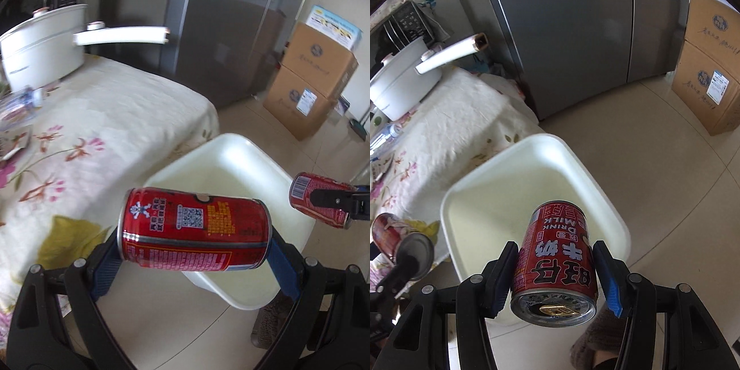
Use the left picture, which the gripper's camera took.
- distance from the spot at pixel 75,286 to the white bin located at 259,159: 12.2 inches
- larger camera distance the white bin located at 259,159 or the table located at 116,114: the white bin
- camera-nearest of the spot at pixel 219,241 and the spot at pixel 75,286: the spot at pixel 75,286
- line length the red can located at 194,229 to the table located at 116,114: 7.8 inches
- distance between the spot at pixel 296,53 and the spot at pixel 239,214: 38.2 inches
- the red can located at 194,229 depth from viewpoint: 3.4 inches
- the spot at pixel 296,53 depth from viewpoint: 21.9 inches
